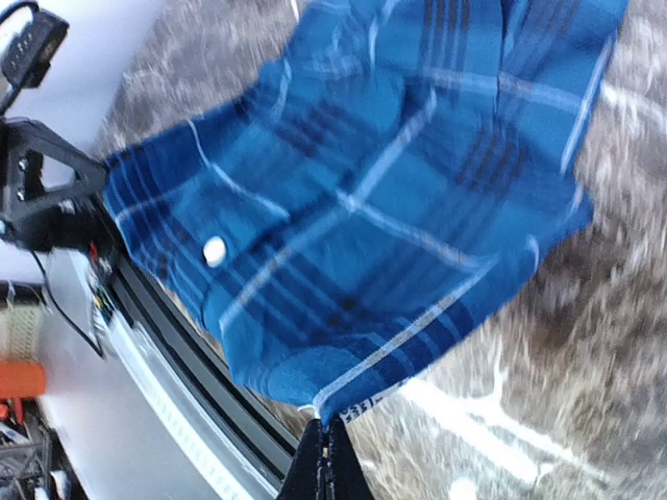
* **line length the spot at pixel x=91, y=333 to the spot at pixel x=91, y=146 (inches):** 13
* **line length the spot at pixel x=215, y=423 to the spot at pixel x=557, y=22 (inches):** 17
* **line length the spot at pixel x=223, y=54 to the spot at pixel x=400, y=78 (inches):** 9
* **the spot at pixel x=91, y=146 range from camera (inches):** 21
